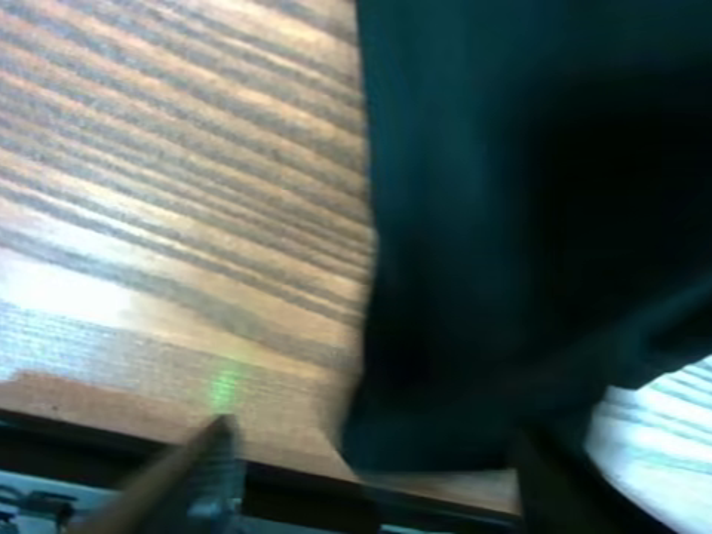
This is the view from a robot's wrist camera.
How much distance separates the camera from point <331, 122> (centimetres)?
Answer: 12.0 cm
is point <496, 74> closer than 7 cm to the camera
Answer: nope
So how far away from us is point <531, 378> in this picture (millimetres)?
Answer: 169 mm
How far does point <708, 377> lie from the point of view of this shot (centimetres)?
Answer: 18.1 cm
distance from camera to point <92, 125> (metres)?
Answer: 0.126 m
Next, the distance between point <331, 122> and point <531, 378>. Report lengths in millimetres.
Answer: 114 mm
